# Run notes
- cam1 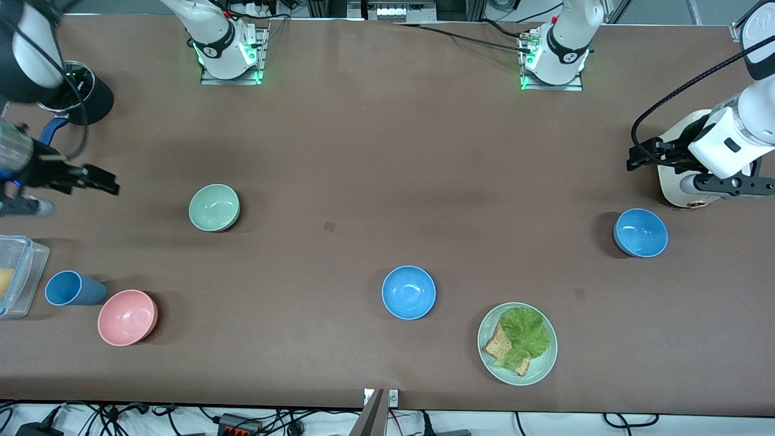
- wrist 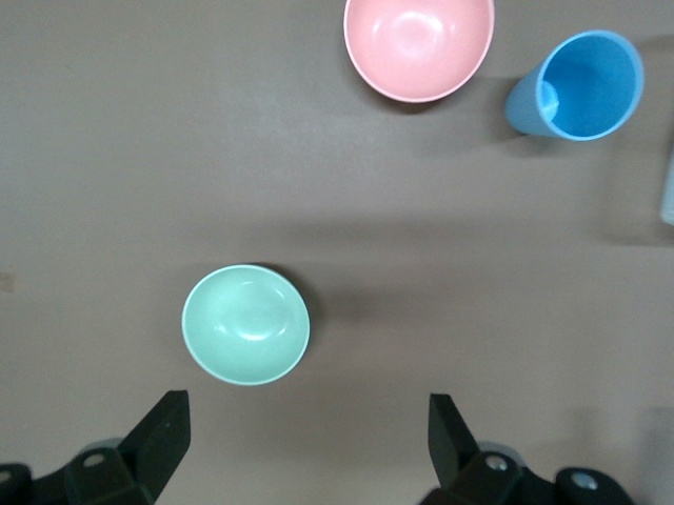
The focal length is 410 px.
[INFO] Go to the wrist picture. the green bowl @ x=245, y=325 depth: 0.478 m
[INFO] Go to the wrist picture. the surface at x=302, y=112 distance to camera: 0.434 m
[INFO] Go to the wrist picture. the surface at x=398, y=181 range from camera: 0.447 m
